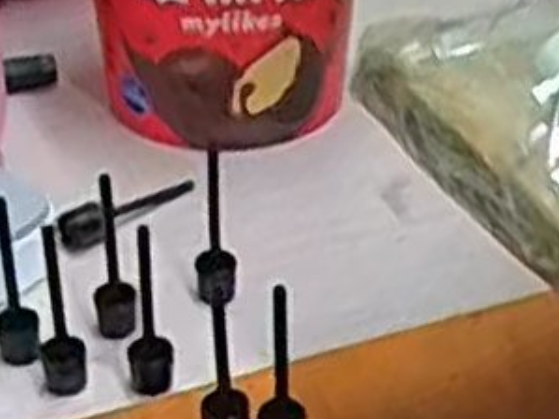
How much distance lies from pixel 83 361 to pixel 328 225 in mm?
124

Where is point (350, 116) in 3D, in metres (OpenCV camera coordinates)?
(0.031, -0.041, 0.602)

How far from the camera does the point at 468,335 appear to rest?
1.557ft

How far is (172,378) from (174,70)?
0.500ft

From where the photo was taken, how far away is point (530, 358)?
1.515 ft

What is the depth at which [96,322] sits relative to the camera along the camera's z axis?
0.487 metres

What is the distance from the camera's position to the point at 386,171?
56.9cm

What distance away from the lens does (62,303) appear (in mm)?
451

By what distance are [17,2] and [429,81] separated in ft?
1.204

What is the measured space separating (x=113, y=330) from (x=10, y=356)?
3.5 centimetres

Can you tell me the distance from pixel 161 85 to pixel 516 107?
0.261 meters

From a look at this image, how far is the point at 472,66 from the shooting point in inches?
13.96

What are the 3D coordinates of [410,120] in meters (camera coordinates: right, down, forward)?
(0.035, -0.024, 0.361)

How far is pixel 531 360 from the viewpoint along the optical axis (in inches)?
18.11

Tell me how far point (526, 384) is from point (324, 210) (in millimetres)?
131

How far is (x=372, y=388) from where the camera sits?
0.449 meters

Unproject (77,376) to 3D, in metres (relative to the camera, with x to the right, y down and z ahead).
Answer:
(-0.067, 0.056, 0.460)

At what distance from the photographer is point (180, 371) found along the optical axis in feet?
1.515
